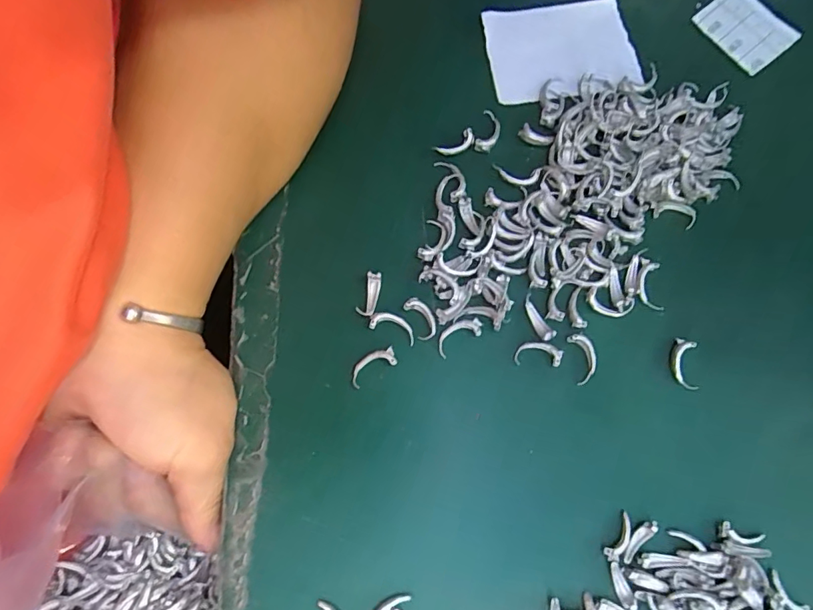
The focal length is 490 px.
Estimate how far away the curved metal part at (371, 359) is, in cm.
21.9
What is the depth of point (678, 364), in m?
0.222
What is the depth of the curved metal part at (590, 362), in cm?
22.1
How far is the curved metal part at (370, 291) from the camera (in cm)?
22.4
